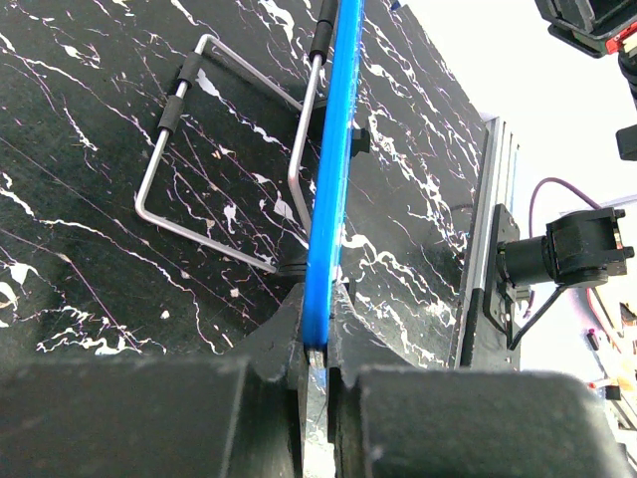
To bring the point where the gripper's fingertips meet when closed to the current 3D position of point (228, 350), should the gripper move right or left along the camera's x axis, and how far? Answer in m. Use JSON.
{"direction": "left", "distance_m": 0.018}

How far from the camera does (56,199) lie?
203mm

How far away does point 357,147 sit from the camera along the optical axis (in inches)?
14.22

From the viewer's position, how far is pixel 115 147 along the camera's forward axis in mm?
230

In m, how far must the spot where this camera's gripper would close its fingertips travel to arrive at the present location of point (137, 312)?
0.12

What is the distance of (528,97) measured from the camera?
67.9 centimetres

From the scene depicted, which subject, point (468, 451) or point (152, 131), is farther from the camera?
point (152, 131)

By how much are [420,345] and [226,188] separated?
24.9 centimetres

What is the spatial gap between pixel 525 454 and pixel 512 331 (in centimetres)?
55.2

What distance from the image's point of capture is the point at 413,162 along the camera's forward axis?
46.4 cm

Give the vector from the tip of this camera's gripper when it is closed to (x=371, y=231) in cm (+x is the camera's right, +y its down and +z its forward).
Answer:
(5.2, -3.0, 22.9)

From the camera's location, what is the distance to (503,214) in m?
0.58

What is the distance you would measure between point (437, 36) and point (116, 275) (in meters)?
0.59

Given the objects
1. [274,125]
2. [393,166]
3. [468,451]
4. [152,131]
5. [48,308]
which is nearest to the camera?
[468,451]

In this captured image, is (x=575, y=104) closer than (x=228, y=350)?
No

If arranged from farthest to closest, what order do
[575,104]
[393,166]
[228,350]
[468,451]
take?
[575,104] > [393,166] > [228,350] > [468,451]

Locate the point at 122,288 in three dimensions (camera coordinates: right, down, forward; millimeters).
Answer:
(-110, 26, 216)

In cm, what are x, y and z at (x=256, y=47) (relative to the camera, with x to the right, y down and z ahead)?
(-5.4, -16.6, 32.9)

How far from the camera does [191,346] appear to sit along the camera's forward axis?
235 millimetres

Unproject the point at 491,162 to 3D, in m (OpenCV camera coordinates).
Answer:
(0.284, -0.132, 0.641)

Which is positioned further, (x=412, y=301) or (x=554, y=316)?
(x=554, y=316)

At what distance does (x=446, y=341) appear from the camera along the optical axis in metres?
0.43

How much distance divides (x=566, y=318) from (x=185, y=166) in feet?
2.44

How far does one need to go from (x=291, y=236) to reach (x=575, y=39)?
21.4cm

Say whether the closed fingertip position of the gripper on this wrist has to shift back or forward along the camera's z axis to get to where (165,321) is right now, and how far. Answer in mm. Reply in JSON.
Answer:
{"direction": "forward", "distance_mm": 78}

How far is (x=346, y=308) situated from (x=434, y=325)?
0.33 meters

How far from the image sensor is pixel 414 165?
0.46 metres
